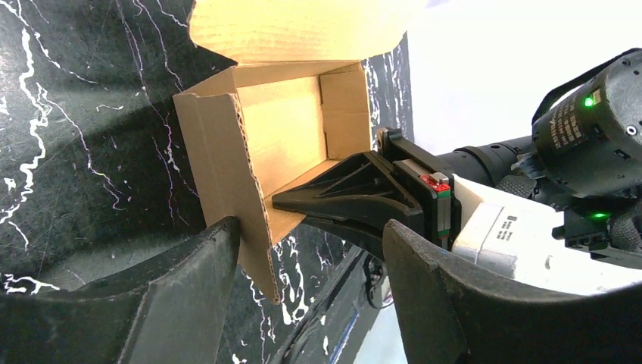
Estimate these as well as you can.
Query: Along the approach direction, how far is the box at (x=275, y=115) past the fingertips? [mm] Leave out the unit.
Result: 138
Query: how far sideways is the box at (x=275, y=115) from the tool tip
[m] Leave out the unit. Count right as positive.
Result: -0.031
